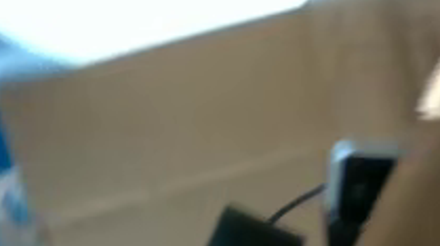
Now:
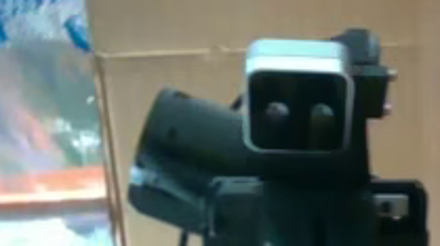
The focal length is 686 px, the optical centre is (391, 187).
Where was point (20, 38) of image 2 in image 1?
out of view
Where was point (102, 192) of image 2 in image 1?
out of view
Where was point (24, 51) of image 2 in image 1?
out of view
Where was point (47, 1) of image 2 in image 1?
out of view
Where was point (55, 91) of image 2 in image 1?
out of view
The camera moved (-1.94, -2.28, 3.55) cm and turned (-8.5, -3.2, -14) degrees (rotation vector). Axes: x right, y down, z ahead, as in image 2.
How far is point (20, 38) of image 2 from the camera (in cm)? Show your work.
In image 1: out of view, so can't triangulate
Estimated depth ~ 99.6 cm
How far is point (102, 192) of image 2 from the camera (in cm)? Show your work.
In image 1: out of view, so can't triangulate
Estimated depth ~ 106.0 cm
